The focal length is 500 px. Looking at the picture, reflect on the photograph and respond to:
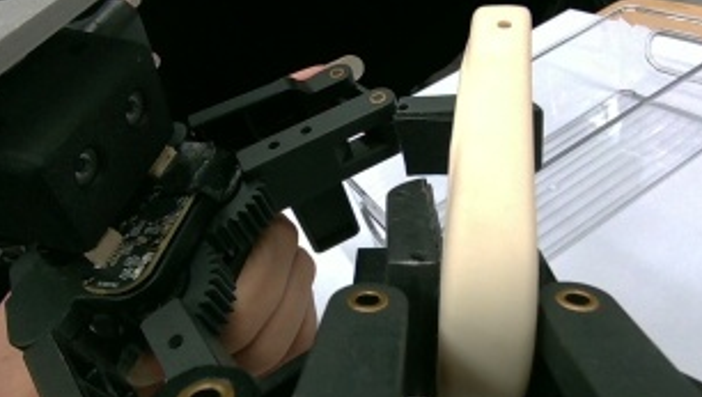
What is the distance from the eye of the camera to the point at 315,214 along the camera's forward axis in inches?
6.80

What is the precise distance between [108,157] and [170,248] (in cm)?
2.7

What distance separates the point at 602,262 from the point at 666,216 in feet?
0.176

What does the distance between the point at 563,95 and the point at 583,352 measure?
37.4cm

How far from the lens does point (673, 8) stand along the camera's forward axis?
50.7 cm

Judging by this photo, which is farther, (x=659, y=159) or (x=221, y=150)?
(x=659, y=159)

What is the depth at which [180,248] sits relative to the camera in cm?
13.0

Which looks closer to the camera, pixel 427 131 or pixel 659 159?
pixel 427 131

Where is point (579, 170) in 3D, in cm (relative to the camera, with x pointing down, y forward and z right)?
(-1.9, 33.8, 16.2)

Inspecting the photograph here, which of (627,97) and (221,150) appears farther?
(627,97)

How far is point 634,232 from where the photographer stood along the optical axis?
289mm

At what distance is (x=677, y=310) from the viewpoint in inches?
9.61

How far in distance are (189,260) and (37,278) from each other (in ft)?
0.121

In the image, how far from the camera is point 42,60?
12.1cm

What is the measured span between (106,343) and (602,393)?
0.114 metres

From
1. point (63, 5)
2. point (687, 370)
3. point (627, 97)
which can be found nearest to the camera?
point (63, 5)

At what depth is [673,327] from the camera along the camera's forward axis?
239 millimetres

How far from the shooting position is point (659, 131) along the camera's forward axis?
12.05 inches

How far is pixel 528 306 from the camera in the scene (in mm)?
63

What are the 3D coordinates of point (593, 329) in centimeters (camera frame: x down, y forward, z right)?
(1.7, 6.1, 3.1)

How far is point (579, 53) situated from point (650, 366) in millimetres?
364

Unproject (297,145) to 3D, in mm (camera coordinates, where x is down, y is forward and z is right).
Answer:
(-15, 148, -15)

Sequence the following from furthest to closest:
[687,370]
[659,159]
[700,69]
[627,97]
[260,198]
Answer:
[627,97]
[659,159]
[700,69]
[687,370]
[260,198]
